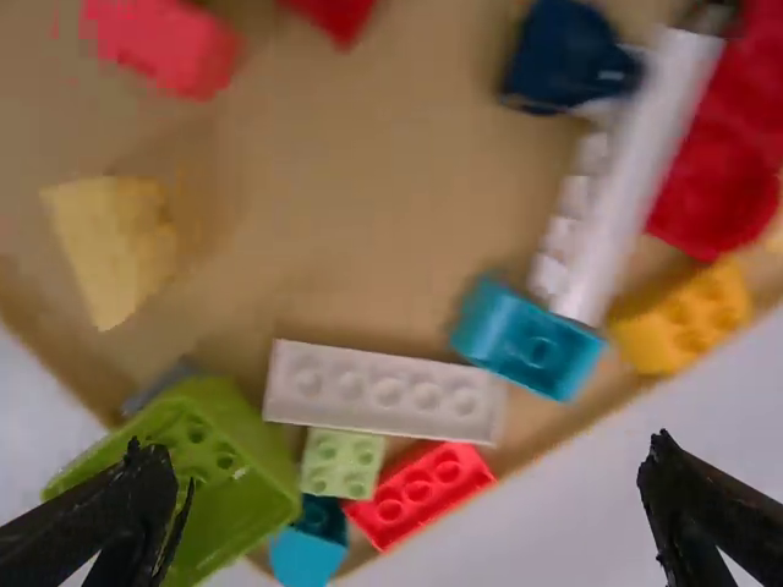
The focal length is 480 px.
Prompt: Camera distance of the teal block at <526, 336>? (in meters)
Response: 0.193 meters

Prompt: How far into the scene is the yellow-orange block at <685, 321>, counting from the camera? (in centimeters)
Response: 19.7 centimeters

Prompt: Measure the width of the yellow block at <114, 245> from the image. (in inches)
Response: 1.5 inches

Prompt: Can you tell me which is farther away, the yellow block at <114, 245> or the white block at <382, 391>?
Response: The white block

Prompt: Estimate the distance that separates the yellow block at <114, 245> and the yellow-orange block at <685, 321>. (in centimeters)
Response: 21.5 centimeters

